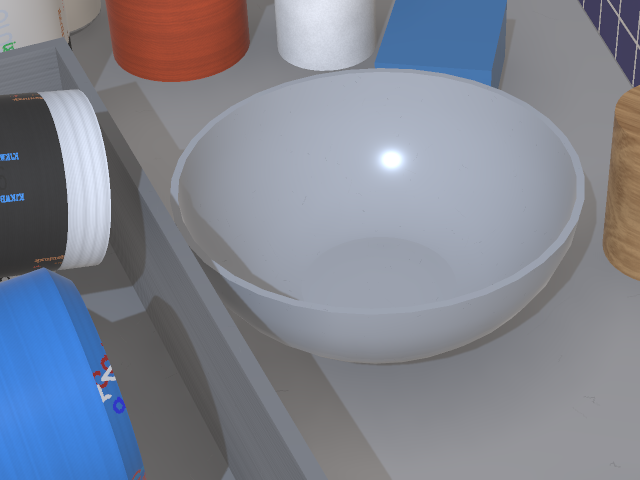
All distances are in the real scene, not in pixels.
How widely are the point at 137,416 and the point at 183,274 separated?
0.236 ft

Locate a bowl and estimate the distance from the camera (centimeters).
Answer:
(378, 211), 63.8 centimeters

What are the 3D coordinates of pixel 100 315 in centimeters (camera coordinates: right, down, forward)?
(-8.7, 3.0, 60.0)

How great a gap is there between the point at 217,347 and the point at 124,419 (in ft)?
0.25

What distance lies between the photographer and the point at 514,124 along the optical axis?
613mm

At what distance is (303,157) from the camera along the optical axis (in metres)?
0.64

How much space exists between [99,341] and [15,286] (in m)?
0.03

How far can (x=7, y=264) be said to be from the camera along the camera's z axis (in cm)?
51.0

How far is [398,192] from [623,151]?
4.08 inches

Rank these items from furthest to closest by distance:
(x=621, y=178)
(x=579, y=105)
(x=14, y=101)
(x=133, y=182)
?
(x=579, y=105) > (x=621, y=178) > (x=133, y=182) > (x=14, y=101)

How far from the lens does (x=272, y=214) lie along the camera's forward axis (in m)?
0.63

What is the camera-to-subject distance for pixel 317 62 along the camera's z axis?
739mm

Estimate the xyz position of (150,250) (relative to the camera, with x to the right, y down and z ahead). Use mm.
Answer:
(-62, 4, 554)

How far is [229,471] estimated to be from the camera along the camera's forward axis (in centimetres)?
53.1

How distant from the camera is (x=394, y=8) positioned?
2.373 feet

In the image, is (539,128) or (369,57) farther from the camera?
(369,57)

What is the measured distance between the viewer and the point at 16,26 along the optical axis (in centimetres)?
65.3

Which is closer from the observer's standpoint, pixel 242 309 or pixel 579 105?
pixel 242 309
